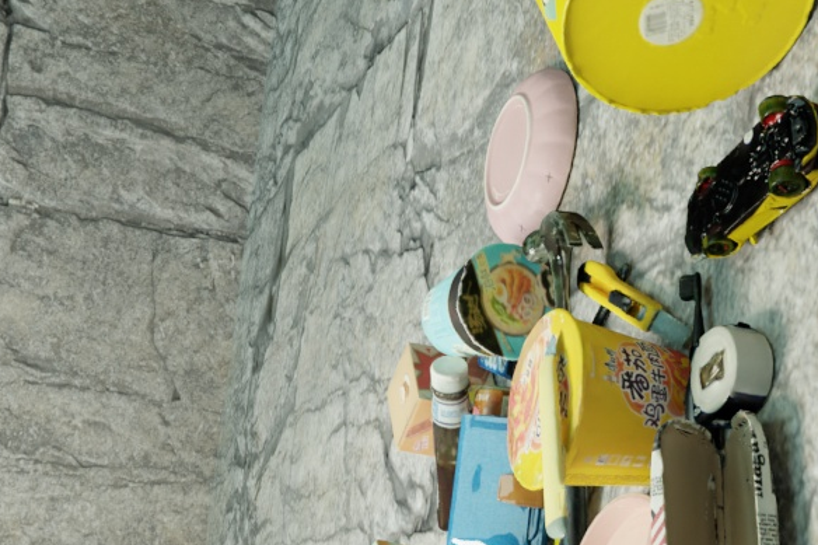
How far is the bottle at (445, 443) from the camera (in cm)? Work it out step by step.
Edge pixels: (446, 355), (446, 528)
Real size across the view ≈ 17.4 cm
Size in pixels = 528 - 355 = 173 px
Focal length ≈ 1290 px
Depth = focal length · real size / size in pixels = 1290 · 17.4 / 173 = 129.7 cm
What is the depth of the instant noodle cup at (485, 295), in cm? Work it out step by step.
Edge pixels: (424, 303), (547, 303)
Real size across the view ≈ 12.0 cm
Size in pixels = 547 - 424 = 123 px
Depth = focal length · real size / size in pixels = 1290 · 12.0 / 123 = 125.9 cm
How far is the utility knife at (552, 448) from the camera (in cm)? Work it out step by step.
Edge pixels: (547, 331), (559, 540)
Real size across the view ≈ 14.8 cm
Size in pixels = √((559 - 547)² + (540 - 331)²) = 209 px
Depth = focal length · real size / size in pixels = 1290 · 14.8 / 209 = 91.3 cm
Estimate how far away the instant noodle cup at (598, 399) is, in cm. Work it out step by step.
Edge pixels: (511, 399), (686, 399)
Real size across the view ≈ 13.4 cm
Size in pixels = 686 - 511 = 175 px
Depth = focal length · real size / size in pixels = 1290 · 13.4 / 175 = 98.8 cm
